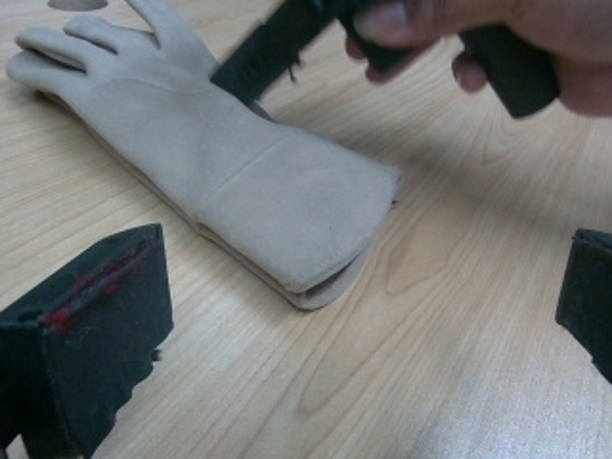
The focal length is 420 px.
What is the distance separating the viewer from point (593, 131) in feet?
0.95

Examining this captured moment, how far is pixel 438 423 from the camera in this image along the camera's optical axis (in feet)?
0.41

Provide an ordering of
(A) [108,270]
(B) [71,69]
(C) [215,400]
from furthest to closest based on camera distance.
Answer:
1. (B) [71,69]
2. (C) [215,400]
3. (A) [108,270]

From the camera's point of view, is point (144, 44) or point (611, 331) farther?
point (144, 44)

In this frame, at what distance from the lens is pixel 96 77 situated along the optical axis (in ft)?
0.69

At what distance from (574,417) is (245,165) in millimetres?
152

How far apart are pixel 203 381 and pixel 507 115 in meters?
0.28

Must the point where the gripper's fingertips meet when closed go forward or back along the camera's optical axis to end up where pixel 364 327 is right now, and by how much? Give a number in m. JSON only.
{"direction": "forward", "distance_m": 0.038}

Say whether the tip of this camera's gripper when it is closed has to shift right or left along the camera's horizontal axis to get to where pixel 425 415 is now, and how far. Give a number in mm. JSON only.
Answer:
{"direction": "right", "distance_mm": 23}

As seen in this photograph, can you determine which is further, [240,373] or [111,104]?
[111,104]

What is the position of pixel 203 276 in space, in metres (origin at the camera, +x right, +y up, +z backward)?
(-0.040, -0.018, -0.164)

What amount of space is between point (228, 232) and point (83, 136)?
122 mm

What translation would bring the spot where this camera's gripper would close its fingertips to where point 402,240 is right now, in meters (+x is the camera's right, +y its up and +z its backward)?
(0.029, 0.003, -0.075)

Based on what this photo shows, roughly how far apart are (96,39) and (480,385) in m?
0.25

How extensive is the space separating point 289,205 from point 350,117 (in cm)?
12.7

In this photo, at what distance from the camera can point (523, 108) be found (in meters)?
0.17

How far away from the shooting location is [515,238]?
0.20 metres

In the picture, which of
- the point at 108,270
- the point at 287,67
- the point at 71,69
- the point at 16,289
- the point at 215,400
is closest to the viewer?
the point at 108,270

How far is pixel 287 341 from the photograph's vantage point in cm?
14.5

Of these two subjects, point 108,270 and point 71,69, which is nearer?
point 108,270

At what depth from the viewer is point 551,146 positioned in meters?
0.27

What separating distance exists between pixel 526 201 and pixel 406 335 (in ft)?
0.39

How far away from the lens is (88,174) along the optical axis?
205 mm

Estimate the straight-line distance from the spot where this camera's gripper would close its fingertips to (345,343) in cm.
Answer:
4.6

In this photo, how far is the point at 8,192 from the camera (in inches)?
7.54

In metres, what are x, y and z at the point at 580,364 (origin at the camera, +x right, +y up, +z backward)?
(0.100, -0.049, -0.145)

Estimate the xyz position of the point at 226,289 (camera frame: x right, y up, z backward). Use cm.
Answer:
(-3.0, -2.3, -15.9)
